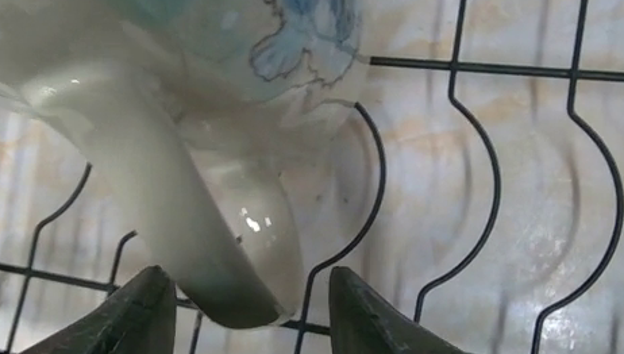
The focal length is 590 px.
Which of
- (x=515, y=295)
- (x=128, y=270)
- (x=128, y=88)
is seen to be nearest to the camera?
(x=128, y=88)

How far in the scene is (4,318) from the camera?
0.235 meters

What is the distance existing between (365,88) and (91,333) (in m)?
0.151

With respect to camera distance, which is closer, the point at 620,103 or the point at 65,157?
the point at 620,103

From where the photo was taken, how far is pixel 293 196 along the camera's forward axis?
221 mm

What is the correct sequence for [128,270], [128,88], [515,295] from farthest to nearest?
[128,270]
[515,295]
[128,88]

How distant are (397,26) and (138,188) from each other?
15.2cm

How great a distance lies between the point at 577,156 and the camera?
20.7cm

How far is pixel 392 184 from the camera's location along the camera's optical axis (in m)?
0.216

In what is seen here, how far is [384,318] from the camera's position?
106 mm

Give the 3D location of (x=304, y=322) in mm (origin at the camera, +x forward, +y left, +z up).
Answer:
(216, 3, -54)

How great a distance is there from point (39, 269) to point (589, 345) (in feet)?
0.691

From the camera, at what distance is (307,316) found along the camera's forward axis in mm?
216

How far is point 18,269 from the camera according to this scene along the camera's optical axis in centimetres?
23.5

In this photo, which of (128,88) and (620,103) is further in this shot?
(620,103)

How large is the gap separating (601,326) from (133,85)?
180 mm

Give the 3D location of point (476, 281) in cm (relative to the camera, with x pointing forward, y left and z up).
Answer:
(20.8, -5.7, -3.7)

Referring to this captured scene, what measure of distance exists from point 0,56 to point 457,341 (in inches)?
7.00

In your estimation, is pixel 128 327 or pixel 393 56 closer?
pixel 128 327

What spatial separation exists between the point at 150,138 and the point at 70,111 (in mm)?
12

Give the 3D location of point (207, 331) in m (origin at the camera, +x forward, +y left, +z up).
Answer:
(0.222, 0.041, -0.060)

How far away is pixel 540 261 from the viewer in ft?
0.675

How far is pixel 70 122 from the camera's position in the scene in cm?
8.7
